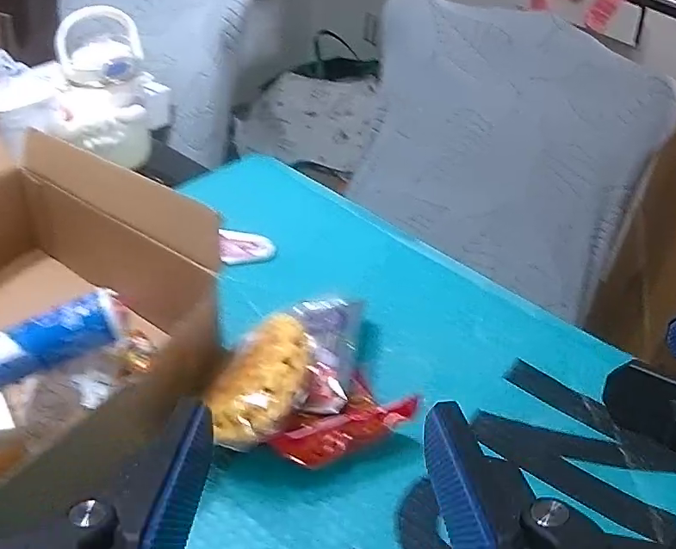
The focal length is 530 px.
Query: Quick one: depth of the yellow snack packet at pixel x=269, y=380 in cm? Write numbers in words.
Result: Twenty-eight centimetres.
Query: hey which is further back, the red packet at pixel x=342, y=432 or the spot at pixel x=171, y=66
Result: The spot at pixel x=171, y=66.
Query: Find the distance between the spot at pixel x=461, y=496 and the camera. In cm, please. Write numbers in words.
Result: Nine centimetres.
Query: Between the white teapot at pixel x=101, y=96 and the grey chair at pixel x=505, y=174, which is nearer the lens?
Result: The white teapot.
